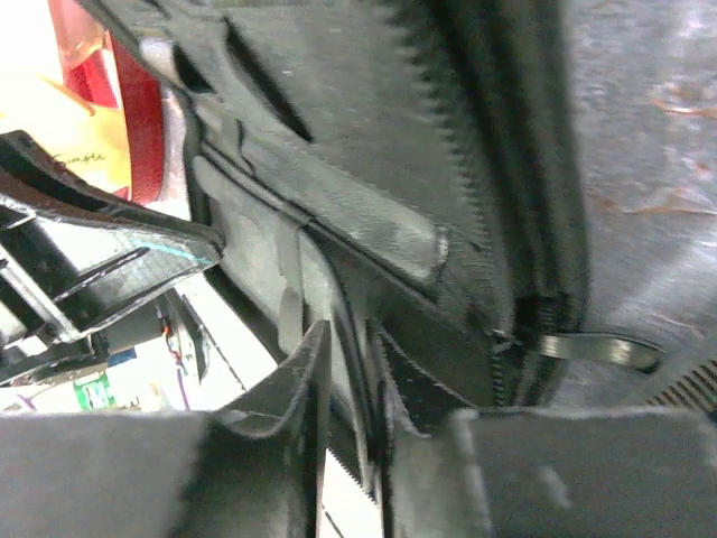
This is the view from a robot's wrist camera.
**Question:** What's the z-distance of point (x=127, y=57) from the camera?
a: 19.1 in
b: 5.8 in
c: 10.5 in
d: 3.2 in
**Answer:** c

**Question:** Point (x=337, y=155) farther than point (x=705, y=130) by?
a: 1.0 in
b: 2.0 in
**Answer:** b

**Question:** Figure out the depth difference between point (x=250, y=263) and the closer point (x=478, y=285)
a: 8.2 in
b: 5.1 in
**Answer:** b

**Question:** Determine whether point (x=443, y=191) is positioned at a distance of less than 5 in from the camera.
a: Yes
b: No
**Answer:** a

